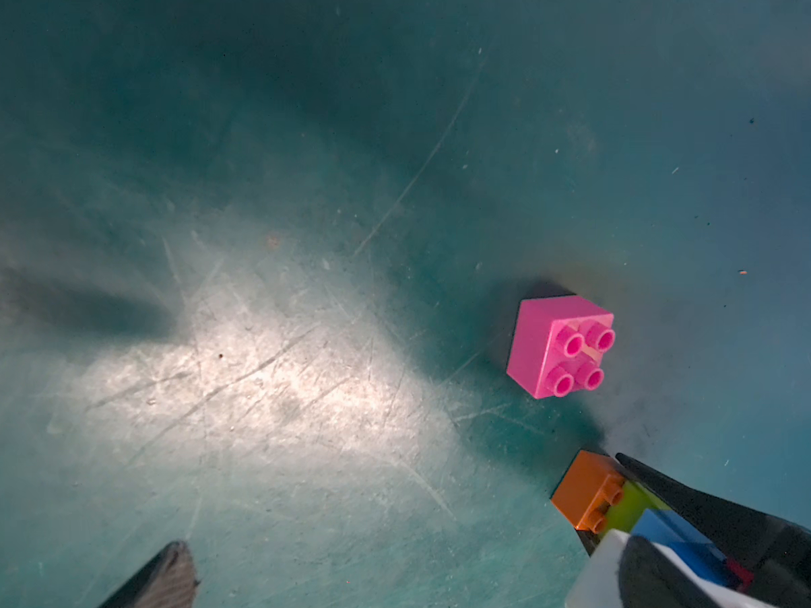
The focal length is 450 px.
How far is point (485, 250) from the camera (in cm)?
16.1
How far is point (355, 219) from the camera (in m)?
0.14
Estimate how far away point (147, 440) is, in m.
0.13
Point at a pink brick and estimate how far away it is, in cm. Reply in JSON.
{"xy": [557, 345], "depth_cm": 16.8}
